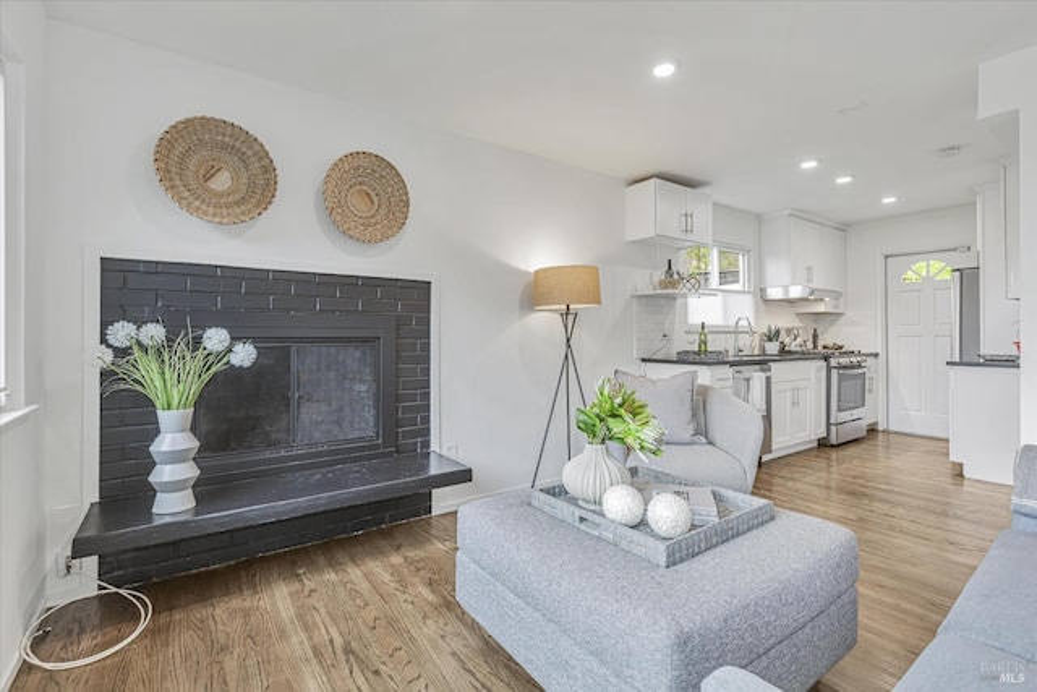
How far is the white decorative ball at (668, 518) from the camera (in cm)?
153.0
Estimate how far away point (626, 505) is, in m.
1.637
